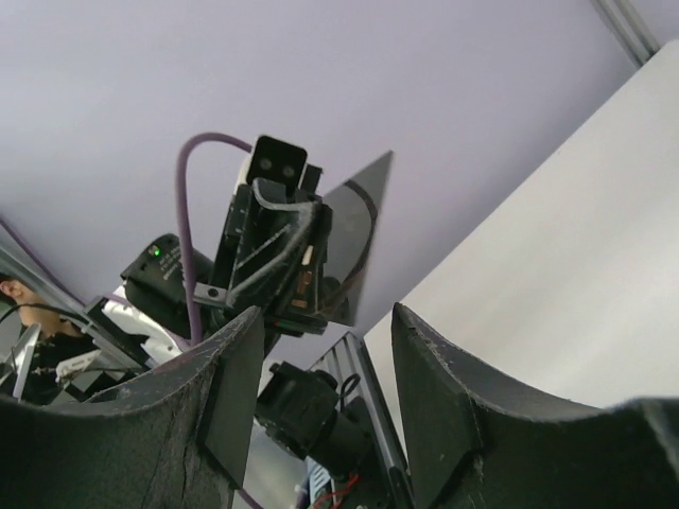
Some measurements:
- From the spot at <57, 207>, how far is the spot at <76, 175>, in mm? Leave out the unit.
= 66
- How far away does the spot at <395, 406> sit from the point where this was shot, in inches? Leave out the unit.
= 21.1
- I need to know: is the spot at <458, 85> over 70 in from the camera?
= no
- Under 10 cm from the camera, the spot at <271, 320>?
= no
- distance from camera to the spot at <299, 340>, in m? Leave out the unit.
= 0.808
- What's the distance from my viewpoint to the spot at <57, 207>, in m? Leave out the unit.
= 0.699
